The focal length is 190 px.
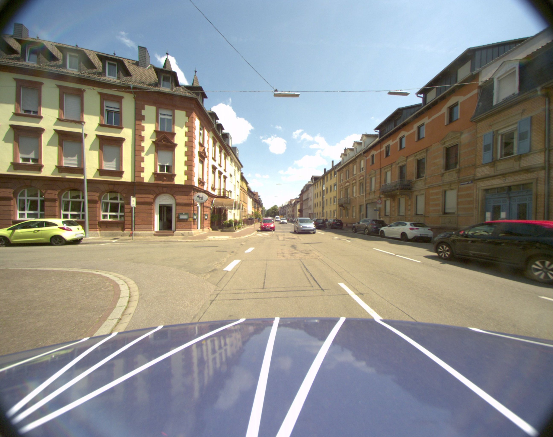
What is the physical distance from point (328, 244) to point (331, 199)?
31960 millimetres

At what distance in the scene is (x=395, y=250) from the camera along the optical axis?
32.3ft

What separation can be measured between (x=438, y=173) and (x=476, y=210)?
14.1 feet

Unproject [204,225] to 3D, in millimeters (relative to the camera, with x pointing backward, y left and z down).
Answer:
(-19125, 7201, 468)

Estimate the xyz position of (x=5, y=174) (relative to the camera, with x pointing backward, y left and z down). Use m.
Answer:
(-12.83, 18.01, -3.06)

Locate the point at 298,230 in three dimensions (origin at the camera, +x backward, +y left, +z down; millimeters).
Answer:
(-18957, -2077, 959)

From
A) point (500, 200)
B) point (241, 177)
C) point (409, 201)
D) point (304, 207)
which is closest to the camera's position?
point (500, 200)

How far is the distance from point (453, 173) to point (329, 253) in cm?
1247

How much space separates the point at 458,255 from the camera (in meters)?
6.51

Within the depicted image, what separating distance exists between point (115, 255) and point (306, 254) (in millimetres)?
8591

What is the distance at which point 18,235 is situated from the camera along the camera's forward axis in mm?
10324

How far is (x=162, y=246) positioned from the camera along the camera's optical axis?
11.6m

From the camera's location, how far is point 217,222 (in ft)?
78.2

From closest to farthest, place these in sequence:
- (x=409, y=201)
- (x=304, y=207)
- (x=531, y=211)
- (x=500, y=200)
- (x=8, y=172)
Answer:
(x=531, y=211)
(x=500, y=200)
(x=8, y=172)
(x=409, y=201)
(x=304, y=207)

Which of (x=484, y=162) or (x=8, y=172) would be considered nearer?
(x=484, y=162)

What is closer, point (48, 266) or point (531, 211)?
point (48, 266)

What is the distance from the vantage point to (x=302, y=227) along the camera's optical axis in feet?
61.7

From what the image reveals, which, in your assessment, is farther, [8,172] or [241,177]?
[241,177]

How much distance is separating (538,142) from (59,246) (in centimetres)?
2555

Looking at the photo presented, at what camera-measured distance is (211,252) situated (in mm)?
9359

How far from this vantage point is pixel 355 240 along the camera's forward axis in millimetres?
13617

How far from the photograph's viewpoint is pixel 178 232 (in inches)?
623

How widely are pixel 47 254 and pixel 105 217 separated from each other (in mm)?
6824
